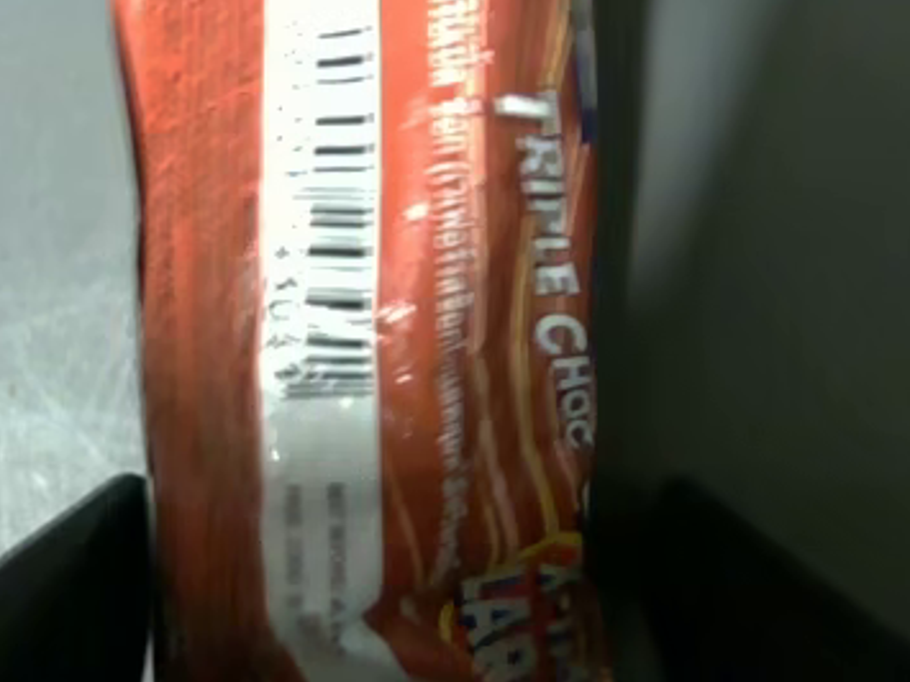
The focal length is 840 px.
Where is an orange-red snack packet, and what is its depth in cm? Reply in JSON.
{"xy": [442, 70], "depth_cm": 6.8}
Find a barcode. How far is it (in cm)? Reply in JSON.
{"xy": [326, 203], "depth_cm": 6.5}
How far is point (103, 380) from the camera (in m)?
0.10
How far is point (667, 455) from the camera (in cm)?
9.6
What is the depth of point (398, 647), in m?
0.07
